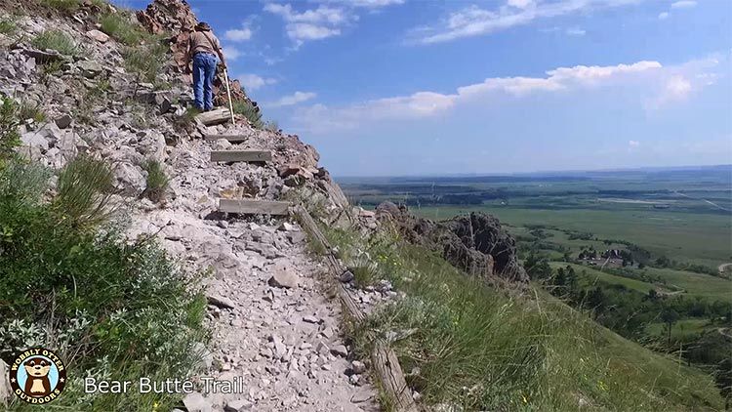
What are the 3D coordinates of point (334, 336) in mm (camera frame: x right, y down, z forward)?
(-293, 1202, 4254)

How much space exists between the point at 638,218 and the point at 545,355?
5463 cm

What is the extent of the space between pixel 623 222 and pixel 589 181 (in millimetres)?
21426

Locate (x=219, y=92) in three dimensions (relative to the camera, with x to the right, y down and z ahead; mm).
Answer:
(-4108, -3180, 12898)

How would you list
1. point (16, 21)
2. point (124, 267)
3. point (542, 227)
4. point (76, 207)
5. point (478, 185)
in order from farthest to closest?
point (542, 227), point (478, 185), point (16, 21), point (76, 207), point (124, 267)

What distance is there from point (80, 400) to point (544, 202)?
61.6m

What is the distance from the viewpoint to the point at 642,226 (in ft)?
152

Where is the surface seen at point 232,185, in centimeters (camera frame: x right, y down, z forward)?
(-230, -36, 796)

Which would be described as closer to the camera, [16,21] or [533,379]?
[533,379]

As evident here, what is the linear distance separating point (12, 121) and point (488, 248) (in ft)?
26.7

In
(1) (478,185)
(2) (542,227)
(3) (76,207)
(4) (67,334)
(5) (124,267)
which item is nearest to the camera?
(4) (67,334)

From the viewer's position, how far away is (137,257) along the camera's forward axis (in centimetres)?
380

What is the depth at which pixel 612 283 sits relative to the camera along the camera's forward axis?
33.9 ft

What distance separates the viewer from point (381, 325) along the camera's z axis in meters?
4.30

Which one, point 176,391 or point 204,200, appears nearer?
point 176,391

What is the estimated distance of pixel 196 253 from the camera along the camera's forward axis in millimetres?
5312

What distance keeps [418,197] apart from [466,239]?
3.77 feet

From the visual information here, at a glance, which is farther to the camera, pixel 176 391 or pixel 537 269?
pixel 537 269

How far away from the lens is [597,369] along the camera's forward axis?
16.1 ft

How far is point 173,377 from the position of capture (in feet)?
10.3

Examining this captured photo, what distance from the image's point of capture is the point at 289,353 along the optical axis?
3.97m

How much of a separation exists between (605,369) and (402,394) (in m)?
2.73

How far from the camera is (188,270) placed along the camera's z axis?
4785mm
